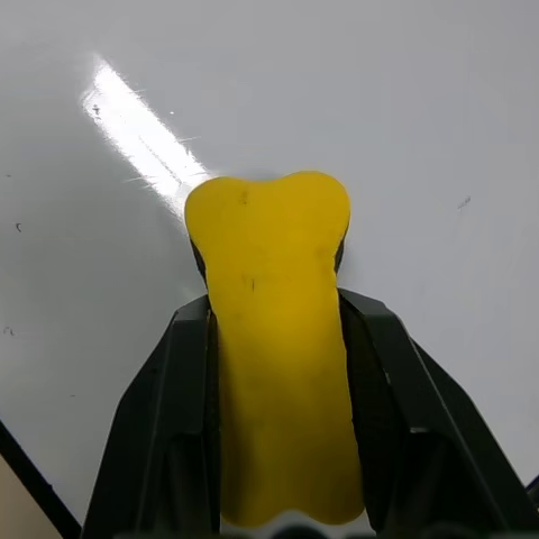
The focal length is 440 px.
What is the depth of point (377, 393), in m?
0.070
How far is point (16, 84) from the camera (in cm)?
12.3
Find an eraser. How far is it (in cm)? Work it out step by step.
Pixel: (273, 338)
Endpoints: (265, 181), (286, 510)
Span in the image = √((286 − 265)² + (510 − 181)²) = 330 px
Real span ≈ 6.3 cm
Depth = focal length × real span ÷ span in the image = 440 × 6.3 ÷ 330 = 8.4 cm
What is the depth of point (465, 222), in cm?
11.6
